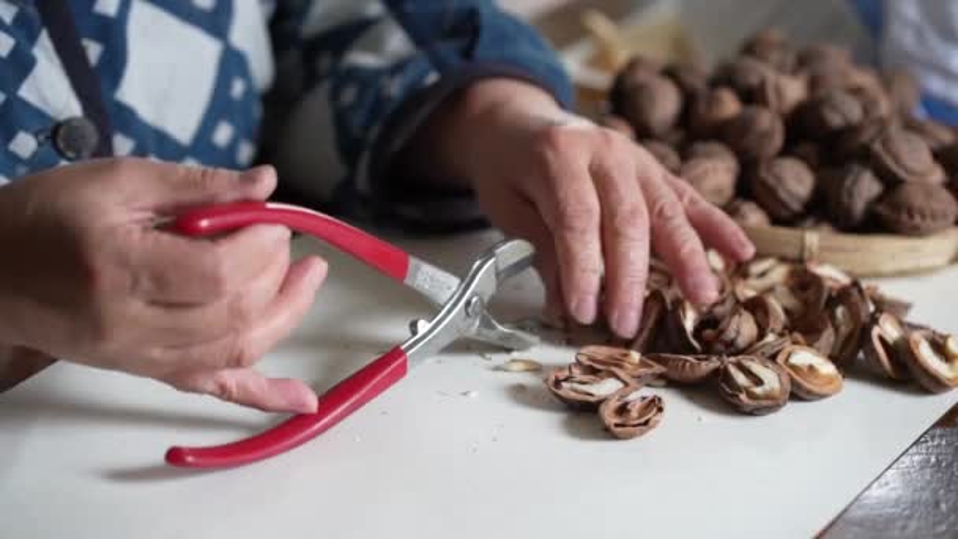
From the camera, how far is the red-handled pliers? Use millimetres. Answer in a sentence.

The distance from the camera to the red-handled pliers is 714 millimeters.

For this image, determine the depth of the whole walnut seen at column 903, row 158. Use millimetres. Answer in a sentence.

The distance between the lens and the whole walnut seen at column 903, row 158 is 880 millimeters.

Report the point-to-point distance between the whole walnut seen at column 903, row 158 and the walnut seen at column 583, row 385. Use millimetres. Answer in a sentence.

The actual distance between the whole walnut seen at column 903, row 158 and the walnut seen at column 583, row 385 is close to 261 millimeters.

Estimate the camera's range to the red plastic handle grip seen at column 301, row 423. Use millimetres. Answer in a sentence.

The depth of the red plastic handle grip seen at column 301, row 423 is 689 millimeters.

